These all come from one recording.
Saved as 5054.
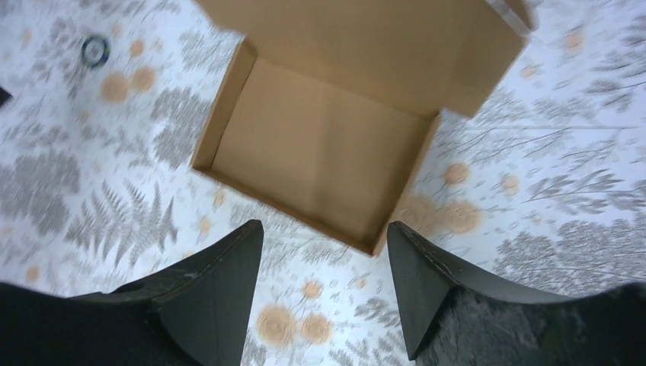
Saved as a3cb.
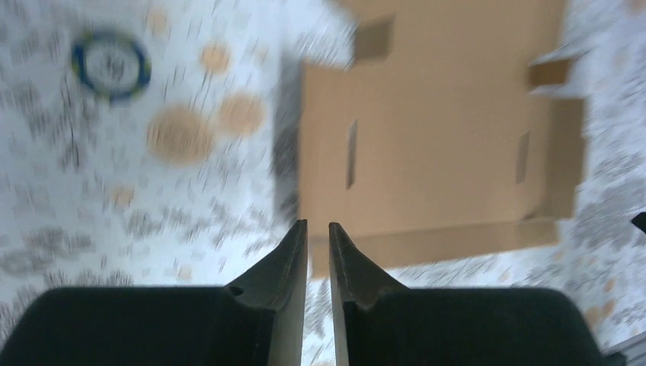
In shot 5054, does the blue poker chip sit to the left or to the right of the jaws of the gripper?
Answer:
left
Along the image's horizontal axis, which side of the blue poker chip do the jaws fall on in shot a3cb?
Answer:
right
